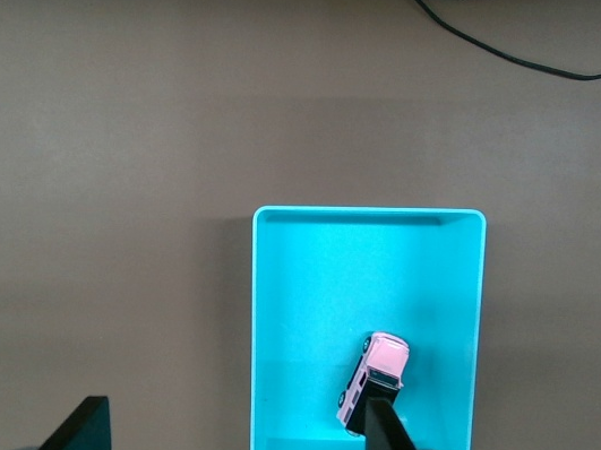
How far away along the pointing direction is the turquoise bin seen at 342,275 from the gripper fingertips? Close to 15.6 in.
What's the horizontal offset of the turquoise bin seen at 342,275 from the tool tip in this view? Close to 4.2 in to the right.
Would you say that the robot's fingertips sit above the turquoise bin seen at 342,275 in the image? No.
